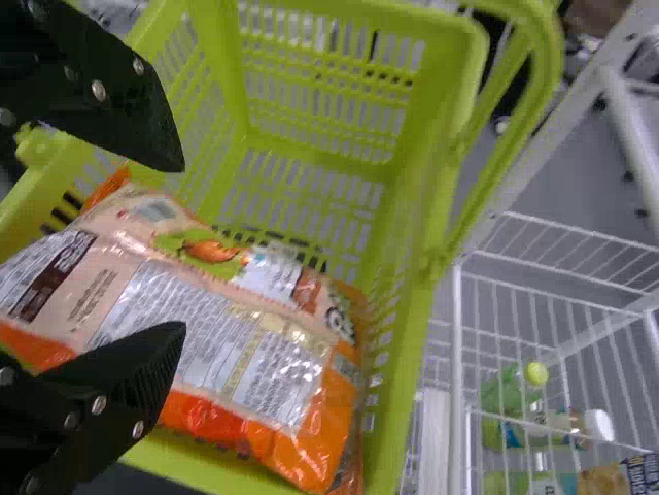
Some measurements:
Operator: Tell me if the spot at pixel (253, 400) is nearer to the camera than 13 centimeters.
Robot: No.
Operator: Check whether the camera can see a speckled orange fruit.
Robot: No.
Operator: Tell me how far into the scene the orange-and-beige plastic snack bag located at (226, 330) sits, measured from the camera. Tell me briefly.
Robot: About 21.0 centimeters from the camera.
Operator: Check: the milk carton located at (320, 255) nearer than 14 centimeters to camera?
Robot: I don't see the milk carton anywhere in the frame.
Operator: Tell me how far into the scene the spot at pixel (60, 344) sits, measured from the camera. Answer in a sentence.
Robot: Its depth is about 19.5 centimeters.
